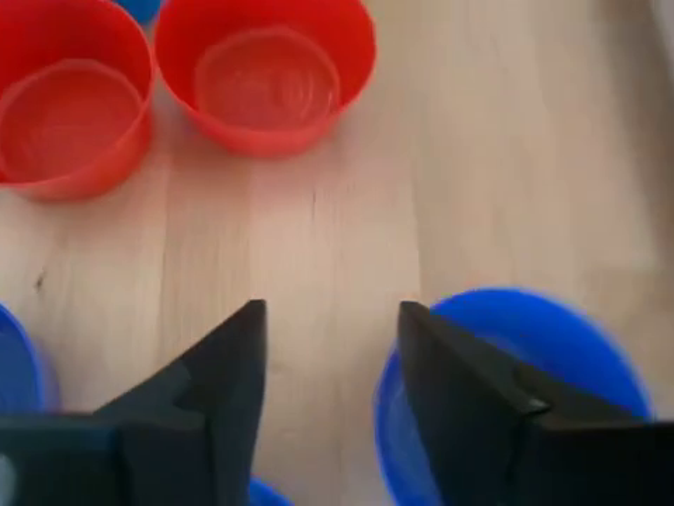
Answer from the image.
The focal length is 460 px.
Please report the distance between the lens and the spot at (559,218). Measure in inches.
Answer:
Roughly 11.6 inches.
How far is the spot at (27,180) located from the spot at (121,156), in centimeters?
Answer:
Roughly 7.3 centimeters.
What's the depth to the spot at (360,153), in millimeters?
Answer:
Roughly 297 millimeters.
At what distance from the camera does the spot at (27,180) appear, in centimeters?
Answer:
Roughly 25.9 centimeters.
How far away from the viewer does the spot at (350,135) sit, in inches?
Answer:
Roughly 11.9 inches.
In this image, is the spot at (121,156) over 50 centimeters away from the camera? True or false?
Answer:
False.
